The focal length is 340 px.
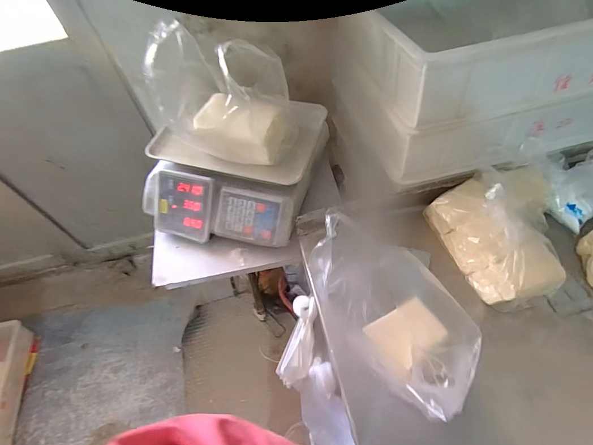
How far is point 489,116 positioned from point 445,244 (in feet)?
0.759

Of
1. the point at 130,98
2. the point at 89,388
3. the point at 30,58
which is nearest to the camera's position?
the point at 30,58

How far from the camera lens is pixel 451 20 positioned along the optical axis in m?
0.736

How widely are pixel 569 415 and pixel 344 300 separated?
1.127 feet

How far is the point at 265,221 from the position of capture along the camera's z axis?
2.129 feet

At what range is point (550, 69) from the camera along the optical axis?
51.2 cm

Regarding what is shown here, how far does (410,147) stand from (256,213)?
301mm

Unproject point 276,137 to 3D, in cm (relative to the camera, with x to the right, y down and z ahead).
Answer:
(-3.9, -16.4, 65.2)

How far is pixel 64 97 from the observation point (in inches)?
38.03

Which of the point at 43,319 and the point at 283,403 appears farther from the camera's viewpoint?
the point at 43,319

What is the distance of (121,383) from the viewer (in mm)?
1273

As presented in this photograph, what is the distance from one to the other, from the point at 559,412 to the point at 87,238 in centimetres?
162.1

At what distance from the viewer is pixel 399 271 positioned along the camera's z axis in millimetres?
544

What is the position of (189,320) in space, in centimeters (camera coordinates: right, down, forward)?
(-44.6, 40.8, 140.7)

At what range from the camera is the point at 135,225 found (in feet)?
4.768

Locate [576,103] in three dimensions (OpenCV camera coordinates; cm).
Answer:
(48.0, -20.3, 58.0)

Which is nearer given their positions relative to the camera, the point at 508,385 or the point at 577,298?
the point at 508,385

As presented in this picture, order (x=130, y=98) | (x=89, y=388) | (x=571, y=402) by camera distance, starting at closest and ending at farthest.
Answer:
1. (x=571, y=402)
2. (x=130, y=98)
3. (x=89, y=388)

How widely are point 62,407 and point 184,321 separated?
491 mm

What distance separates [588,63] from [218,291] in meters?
1.331

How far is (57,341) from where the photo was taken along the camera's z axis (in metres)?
1.360

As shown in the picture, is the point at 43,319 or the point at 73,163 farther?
the point at 43,319

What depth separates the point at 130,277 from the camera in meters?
1.513
